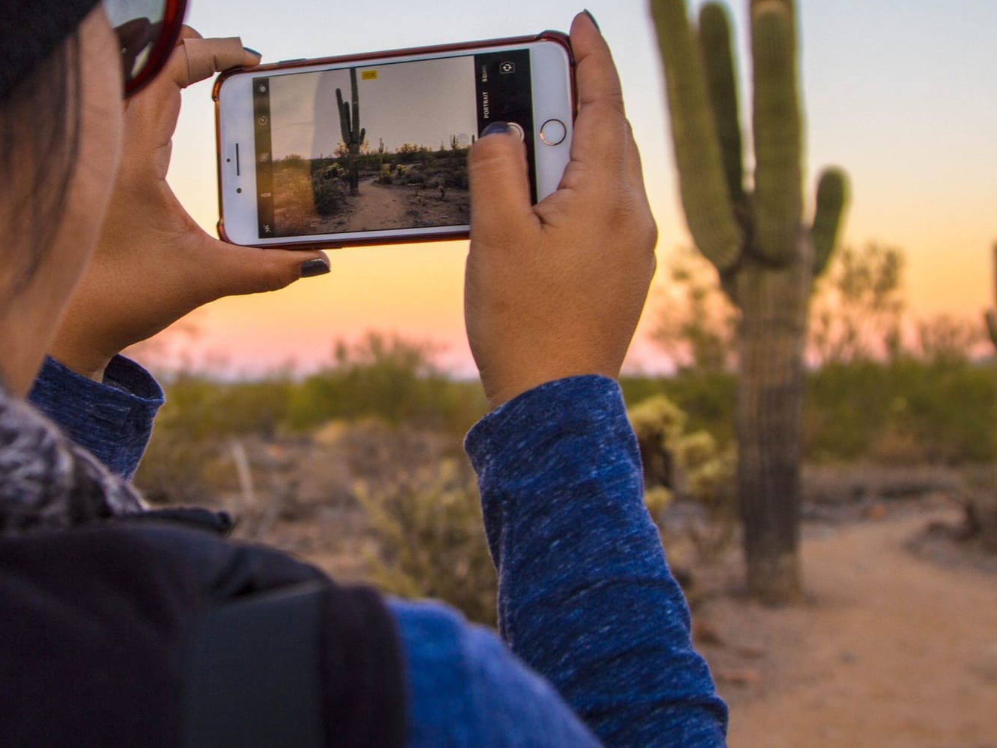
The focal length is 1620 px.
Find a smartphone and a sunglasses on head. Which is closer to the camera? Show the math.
Smartphone: pixel (382, 139), depth ≈ 66.3 cm
Sunglasses on head: pixel (150, 1), depth ≈ 43.3 cm
Depths: 43.3 < 66.3
Closer: sunglasses on head
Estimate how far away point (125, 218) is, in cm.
59.1
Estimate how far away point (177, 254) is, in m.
0.595
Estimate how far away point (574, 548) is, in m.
0.427
